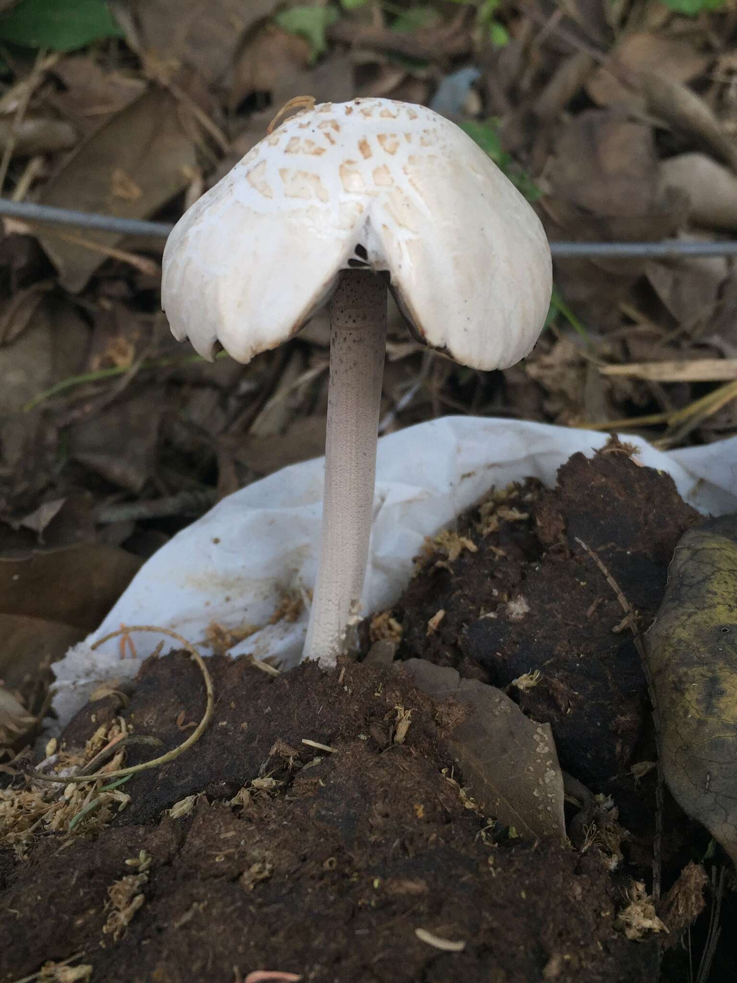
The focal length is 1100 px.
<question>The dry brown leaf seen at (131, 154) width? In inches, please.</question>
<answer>1.5</answer>
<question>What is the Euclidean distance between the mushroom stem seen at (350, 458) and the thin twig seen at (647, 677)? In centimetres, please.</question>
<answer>8.5</answer>
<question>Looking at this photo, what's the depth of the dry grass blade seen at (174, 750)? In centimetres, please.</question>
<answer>25.8</answer>
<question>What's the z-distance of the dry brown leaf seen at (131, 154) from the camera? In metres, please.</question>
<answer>0.410</answer>
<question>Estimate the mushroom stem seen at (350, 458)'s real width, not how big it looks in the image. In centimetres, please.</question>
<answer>1.1</answer>
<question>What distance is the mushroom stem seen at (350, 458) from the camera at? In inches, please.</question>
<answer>10.2</answer>
